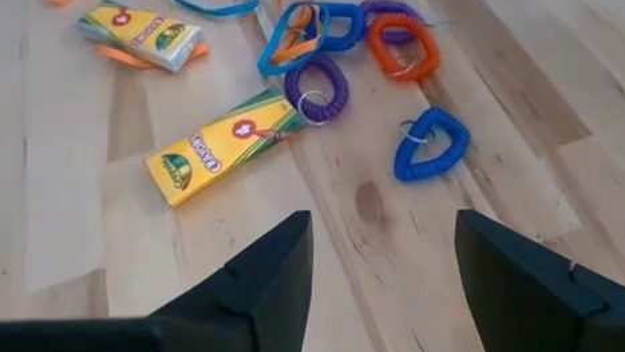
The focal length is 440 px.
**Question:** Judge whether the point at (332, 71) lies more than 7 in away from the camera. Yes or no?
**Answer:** yes

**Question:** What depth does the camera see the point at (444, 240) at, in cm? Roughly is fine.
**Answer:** Looks like 24 cm.

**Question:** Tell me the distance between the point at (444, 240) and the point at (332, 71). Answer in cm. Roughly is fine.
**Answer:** The distance is about 14 cm.

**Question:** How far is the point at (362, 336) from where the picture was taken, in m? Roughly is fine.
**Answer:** Its depth is about 0.23 m.

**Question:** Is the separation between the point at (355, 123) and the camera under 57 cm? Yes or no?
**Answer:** yes

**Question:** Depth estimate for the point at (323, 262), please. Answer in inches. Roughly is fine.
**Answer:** I'd estimate 10 in.

